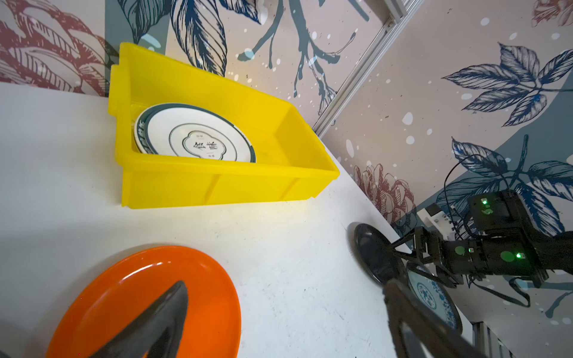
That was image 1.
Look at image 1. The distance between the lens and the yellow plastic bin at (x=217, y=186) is 0.285 m.
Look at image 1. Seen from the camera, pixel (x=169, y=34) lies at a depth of 0.359 m.
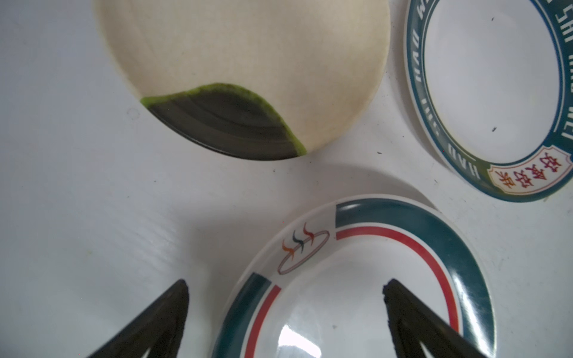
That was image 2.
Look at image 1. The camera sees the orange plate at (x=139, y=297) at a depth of 0.201 m.
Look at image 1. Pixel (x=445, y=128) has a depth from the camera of 0.549 m.
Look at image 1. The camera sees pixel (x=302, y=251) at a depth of 0.362 m.
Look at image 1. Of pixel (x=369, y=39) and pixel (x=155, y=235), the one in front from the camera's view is pixel (x=155, y=235).
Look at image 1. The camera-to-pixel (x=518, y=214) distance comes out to 0.314 m.
